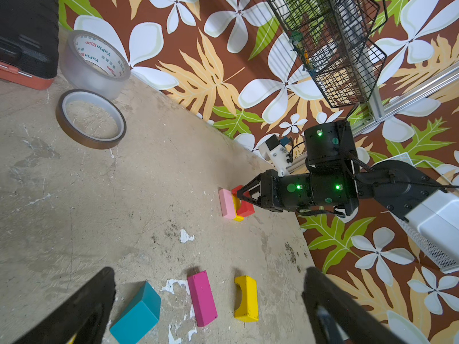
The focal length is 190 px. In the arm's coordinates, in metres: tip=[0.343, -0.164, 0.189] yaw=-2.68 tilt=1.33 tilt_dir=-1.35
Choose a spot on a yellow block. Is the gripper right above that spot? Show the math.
Yellow block: pixel (237, 208)
Going straight down, the gripper lands at: (81, 327)
Offset right in the image ≈ 0.236 m
Offset up in the image ≈ 0.219 m
Image right, in the arm's axes = (cos(yaw), sin(yaw)) = (cos(-2.68), sin(-2.68)) = (-0.895, -0.445)
Image up, in the arm's axes = (-sin(yaw), cos(yaw)) = (0.445, -0.895)
Move = offset right × image right + offset up × image up = 0.236 × (-0.895, -0.445) + 0.219 × (0.445, -0.895) = (-0.114, -0.301) m
Target = tip + move = (0.343, -0.164) + (-0.114, -0.301) = (0.229, -0.465) m
Length of the move = √((-0.114)² + (-0.301)²) = 0.322 m
Lined up (within 0.02 m)? 0.322 ≥ 0.02, so no
